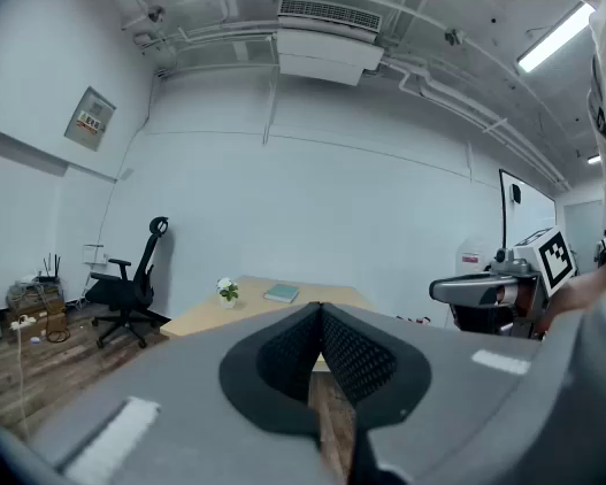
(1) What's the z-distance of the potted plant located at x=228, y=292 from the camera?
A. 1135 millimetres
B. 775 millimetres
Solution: B. 775 millimetres
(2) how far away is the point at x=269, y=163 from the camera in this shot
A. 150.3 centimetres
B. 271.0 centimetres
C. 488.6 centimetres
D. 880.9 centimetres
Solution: A. 150.3 centimetres
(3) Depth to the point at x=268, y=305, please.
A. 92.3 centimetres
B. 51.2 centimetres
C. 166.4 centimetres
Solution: A. 92.3 centimetres
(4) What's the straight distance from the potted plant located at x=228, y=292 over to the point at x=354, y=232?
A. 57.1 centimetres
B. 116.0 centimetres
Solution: B. 116.0 centimetres
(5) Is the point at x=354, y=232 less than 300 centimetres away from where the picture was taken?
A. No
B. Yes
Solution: B. Yes
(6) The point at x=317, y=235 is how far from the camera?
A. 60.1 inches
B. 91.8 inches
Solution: A. 60.1 inches
